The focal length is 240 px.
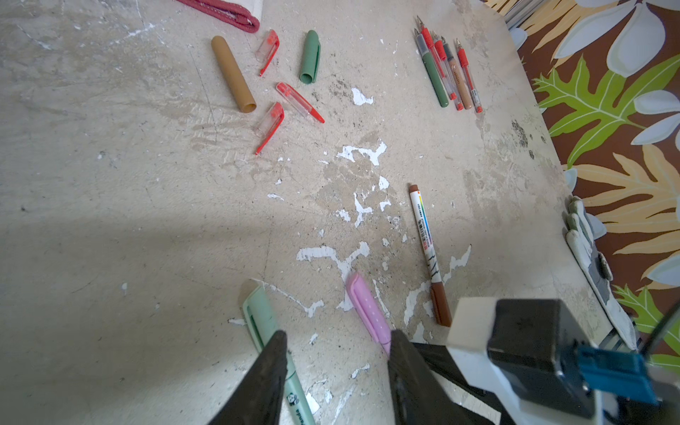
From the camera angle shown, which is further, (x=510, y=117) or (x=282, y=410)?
(x=510, y=117)

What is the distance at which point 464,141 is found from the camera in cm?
35.9

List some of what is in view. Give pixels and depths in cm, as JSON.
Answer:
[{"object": "white-and-brown pen", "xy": [425, 235], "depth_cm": 25.4}, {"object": "capped pale green pen", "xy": [262, 320], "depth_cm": 15.7}]

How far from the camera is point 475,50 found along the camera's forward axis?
46.6cm

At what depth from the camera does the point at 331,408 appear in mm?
174

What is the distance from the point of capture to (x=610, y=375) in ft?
0.280

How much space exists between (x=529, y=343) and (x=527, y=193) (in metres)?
0.423

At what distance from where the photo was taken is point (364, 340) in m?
0.200

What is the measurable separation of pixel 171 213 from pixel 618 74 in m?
0.834

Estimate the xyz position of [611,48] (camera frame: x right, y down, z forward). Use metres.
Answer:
(0.590, -0.327, 0.513)

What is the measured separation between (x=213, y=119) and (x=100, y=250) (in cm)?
10.8

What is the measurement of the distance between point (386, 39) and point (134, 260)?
363 mm

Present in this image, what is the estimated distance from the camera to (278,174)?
20.0 centimetres

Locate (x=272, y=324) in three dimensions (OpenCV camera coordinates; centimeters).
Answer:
(-4.4, 7.2, 16.0)

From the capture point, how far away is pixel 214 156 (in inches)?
7.02

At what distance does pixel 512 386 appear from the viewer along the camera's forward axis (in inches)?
3.98

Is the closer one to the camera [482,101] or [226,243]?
[226,243]

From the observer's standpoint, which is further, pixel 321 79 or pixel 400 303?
pixel 321 79
